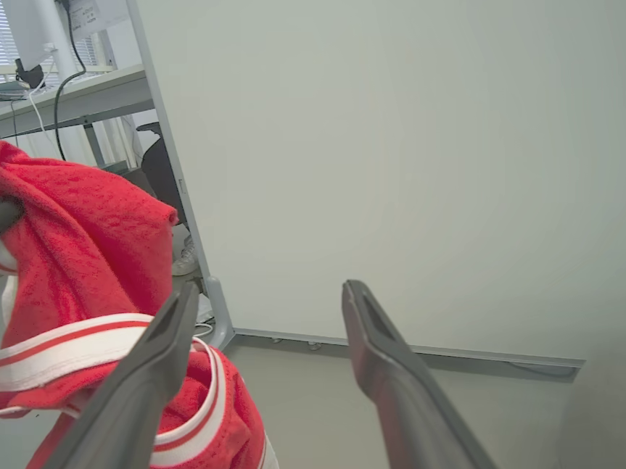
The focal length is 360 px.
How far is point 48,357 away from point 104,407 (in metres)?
0.117

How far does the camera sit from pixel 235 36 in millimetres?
683

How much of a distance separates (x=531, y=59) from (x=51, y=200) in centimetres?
67.4

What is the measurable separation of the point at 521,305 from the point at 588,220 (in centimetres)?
19.1

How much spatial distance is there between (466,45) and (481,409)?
0.680 metres

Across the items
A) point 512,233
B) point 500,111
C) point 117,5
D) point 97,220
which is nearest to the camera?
point 97,220

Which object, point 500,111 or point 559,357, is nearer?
point 500,111

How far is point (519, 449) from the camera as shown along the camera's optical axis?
65.5 centimetres

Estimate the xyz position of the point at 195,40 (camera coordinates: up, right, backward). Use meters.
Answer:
(0.387, -0.234, -0.706)

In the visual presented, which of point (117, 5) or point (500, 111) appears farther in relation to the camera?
point (117, 5)

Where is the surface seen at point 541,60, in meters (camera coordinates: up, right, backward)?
(0.260, 0.340, -0.588)

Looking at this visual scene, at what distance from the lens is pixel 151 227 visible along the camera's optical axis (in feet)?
0.615

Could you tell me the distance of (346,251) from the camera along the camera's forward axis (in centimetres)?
79.3

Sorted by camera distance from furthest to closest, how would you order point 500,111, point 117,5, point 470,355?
point 117,5, point 470,355, point 500,111

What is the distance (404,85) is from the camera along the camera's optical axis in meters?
0.647

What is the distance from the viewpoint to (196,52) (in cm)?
71.4

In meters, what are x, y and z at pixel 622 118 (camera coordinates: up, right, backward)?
(0.173, 0.462, -0.589)

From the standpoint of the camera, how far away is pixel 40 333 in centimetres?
14.8

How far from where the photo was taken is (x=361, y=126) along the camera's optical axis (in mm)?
689

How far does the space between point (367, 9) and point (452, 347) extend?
685mm

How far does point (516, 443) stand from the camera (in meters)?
0.669

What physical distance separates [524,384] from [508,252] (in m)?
0.321

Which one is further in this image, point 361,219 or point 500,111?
point 361,219
